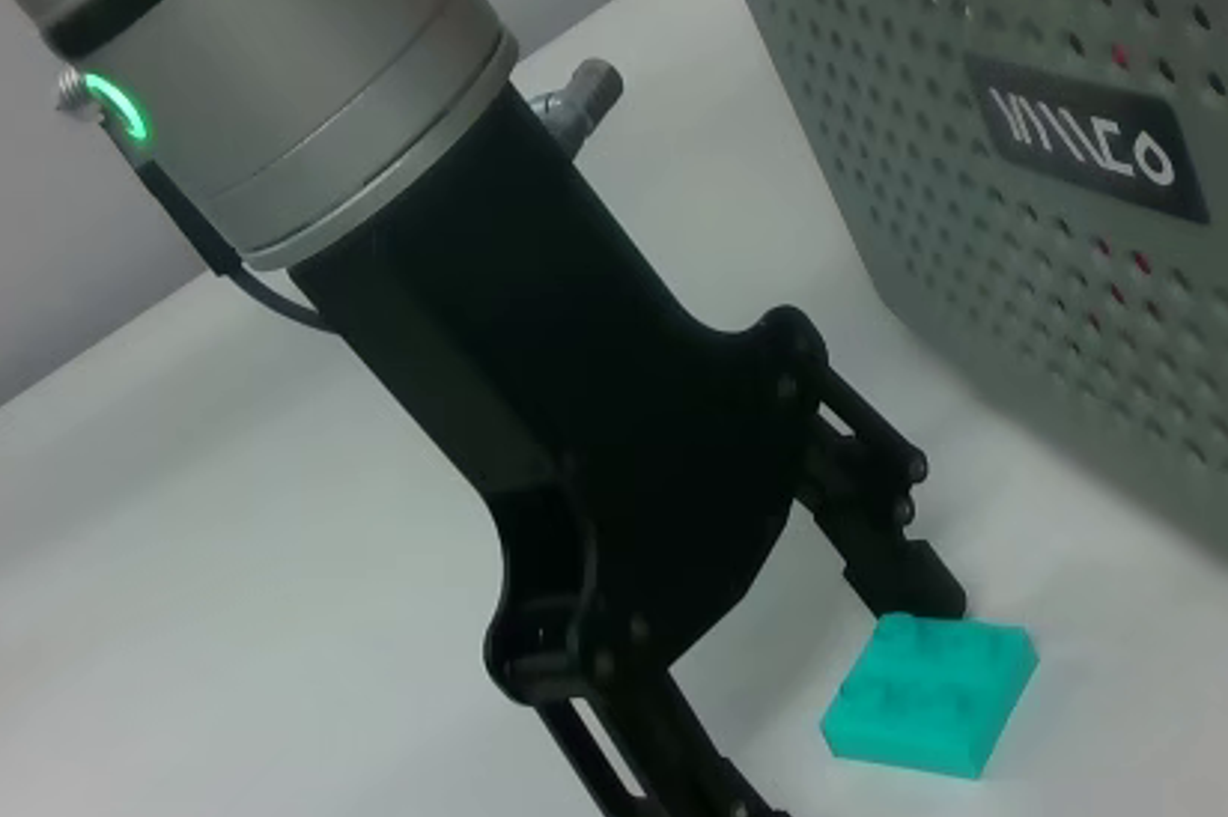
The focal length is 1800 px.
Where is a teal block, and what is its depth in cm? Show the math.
Pixel: (925, 702)
Endpoints: (848, 680), (1015, 706)
Size in the image = √((1015 - 848)² + (706 - 680)²) = 169 px
Physical size ≈ 3.3 cm
Distance = focal length · physical size / size in the image = 1800 · 3.3 / 169 = 35.1 cm
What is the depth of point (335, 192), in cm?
26.5
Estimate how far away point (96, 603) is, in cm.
54.8
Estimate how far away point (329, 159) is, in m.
0.263
